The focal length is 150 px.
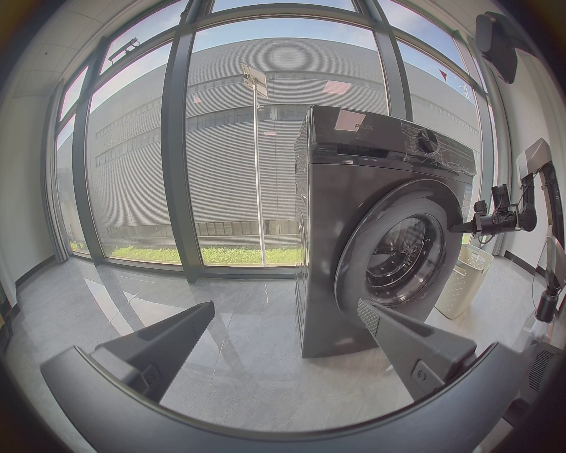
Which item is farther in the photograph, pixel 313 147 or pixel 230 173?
pixel 230 173

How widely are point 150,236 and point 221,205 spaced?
0.73 metres

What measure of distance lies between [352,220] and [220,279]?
1031mm

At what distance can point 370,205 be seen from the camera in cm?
30.7

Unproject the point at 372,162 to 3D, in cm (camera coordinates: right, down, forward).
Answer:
(18.5, -13.1, 27.6)

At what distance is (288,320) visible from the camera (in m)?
0.71

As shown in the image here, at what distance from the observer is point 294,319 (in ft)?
2.33

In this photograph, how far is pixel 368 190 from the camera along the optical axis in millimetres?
296

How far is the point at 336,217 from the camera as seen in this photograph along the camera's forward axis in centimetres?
31.6

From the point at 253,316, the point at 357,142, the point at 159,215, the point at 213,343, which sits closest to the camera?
the point at 357,142

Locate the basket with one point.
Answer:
(463, 283)

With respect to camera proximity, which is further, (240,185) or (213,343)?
(240,185)

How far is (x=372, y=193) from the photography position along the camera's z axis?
0.977 feet

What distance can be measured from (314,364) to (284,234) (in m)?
0.75

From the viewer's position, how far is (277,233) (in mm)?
1018

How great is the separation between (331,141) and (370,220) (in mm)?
179

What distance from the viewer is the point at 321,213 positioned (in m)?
0.31

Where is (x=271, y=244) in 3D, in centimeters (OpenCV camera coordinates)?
(-8.0, 12.3, 104.3)
